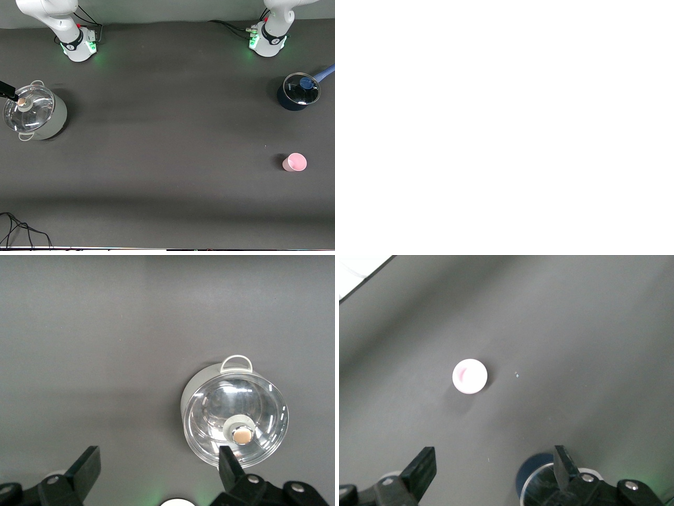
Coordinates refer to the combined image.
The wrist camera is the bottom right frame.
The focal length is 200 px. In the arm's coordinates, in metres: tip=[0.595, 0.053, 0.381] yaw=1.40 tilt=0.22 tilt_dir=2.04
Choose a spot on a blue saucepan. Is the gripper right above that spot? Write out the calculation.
Blue saucepan: pixel (541, 485)
Going straight down, the gripper lands at: (479, 412)
Offset right in the image: about 0.147 m
Offset up in the image: about -0.180 m
Image right, in the arm's axes = (cos(yaw), sin(yaw)) = (cos(1.40), sin(1.40)) = (0.170, 0.985)
Image up, in the arm's axes = (-sin(yaw), cos(yaw)) = (-0.985, 0.170)
Move = offset right * image right + offset up * image up = 0.147 * (0.170, 0.985) + (-0.180) * (-0.985, 0.170) = (0.202, 0.114) m
Goal = tip + move = (0.595, 0.053) + (0.202, 0.114) = (0.797, 0.167) m
Length of the move = sqrt(0.202^2 + 0.114^2) = 0.232 m
Lined up (within 0.02 m)? 0.232 >= 0.02, so no
